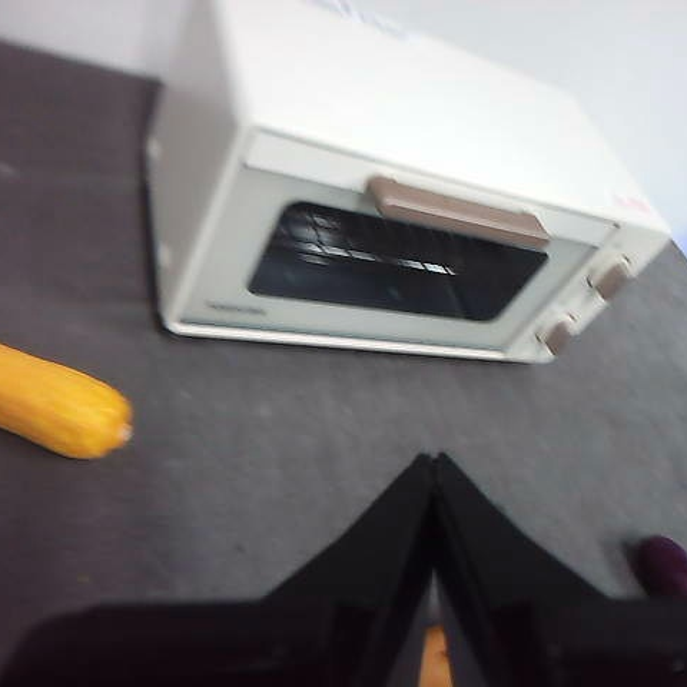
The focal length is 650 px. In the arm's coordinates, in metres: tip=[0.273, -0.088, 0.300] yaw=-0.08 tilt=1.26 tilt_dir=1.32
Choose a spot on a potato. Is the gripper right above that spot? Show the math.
Potato: at (434, 660)
Where the gripper would land: below the image
Gap right in the image ≈ 0.135 m
Gap up in the image ≈ 0.095 m
Image right, in the arm's axes = (cos(yaw), sin(yaw)) = (cos(-0.08), sin(-0.08)) = (0.997, -0.080)
Image up, in the arm's axes = (-sin(yaw), cos(yaw)) = (0.080, 0.997)
Move = gap right × image right + gap up × image up = 0.135 × (0.997, -0.080) + 0.095 × (0.080, 0.997) = (0.142, 0.084) m
Target = tip + move = (0.273, -0.088) + (0.142, 0.084) = (0.415, -0.004) m
Length of the move = √(0.142² + 0.084²) = 0.165 m
Lined up (within 0.02 m)? 0.165 ≥ 0.02, so no
